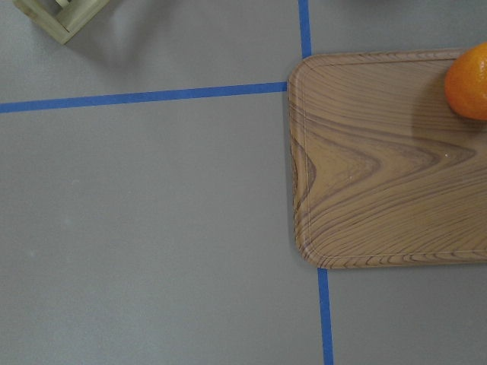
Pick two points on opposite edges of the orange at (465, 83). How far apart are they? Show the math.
Real size ≈ 6.0 cm
Edge pixels: (465, 51), (465, 117)
Size in the image = 117 - 51 = 66 px
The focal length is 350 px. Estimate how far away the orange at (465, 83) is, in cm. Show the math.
Depth = focal length × real size / size in the image = 350 × 6.0 / 66 = 31.8 cm
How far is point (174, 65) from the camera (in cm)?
37.0
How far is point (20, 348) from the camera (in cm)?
36.9
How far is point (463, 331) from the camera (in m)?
0.359
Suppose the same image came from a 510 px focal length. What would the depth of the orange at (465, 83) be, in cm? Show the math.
Depth = focal length × real size / size in the image = 510 × 6.0 / 66 = 46.4 cm
